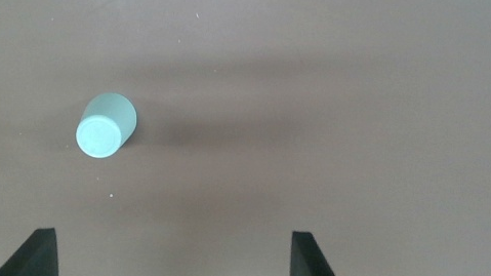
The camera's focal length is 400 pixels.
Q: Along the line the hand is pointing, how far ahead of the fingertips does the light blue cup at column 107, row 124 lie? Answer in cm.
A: Around 32.2 centimetres forward.
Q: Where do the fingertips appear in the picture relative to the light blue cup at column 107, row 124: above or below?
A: The fingertips appear below the light blue cup at column 107, row 124 in the picture.
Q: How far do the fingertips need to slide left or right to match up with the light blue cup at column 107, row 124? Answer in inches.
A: I'd say 4.1 inches left.
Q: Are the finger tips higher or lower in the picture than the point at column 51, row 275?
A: The finger tips are higher in the picture.
